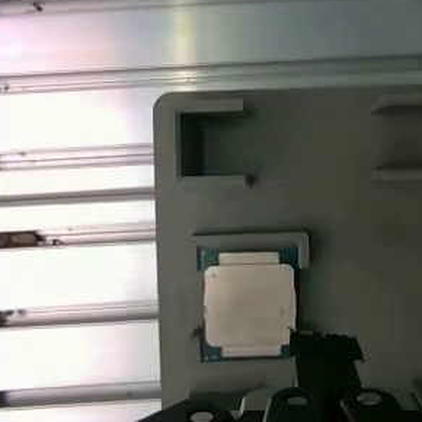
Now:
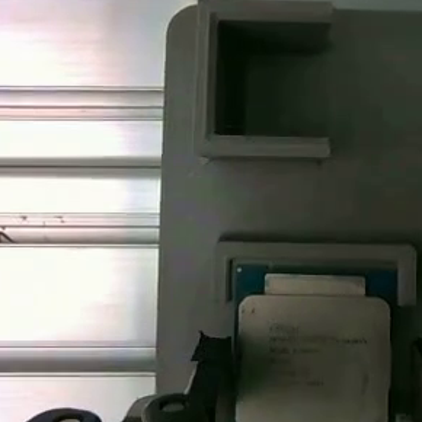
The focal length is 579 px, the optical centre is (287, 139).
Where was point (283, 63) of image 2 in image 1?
[224, 125]
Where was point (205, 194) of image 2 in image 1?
[182, 208]
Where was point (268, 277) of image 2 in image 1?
[221, 255]
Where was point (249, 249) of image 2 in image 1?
[209, 240]
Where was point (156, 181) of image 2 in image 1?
[151, 202]
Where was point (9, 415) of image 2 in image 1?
[70, 350]
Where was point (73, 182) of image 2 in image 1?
[100, 205]
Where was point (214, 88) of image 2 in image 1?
[179, 150]
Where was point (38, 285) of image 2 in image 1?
[83, 270]
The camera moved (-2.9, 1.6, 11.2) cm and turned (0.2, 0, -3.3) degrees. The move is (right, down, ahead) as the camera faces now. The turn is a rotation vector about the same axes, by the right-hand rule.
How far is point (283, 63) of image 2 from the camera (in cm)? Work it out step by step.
Same point in image 1: (224, 125)
Lens distortion: small
Without the rotation = (224, 125) rotated by (-0.2, 0, 3.3) degrees = (225, 123)
Parallax in y = 123 - 63 = 60 px
Pixels from centre = 123 - 139 = -16 px
Depth = (focal length · move down - pixels from centre · move ahead) / parallax = (579 · 1.6 - (-16) · 11.2) / 60 = (926.4 - (-179.2)) / 60 = 1105.6 / 60 = 18.4 cm
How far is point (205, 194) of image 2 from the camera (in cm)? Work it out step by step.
Same point in image 1: (182, 208)
Lens distortion: small
Without the rotation = (182, 208) rotated by (-0.2, 0, 3.3) degrees = (178, 204)
Parallax in x = 178 - 205 = -27 px
Pixels from centre = 178 - 287 = -109 px
Depth = (focal length · move right - pixels from centre · move ahead) / parallax = (579 · (-2.9) - (-109) · 11.2) / (-27) = (-1679.1 - (-1220.8)) / (-27) = -458.3 / (-27) = 17.0 cm
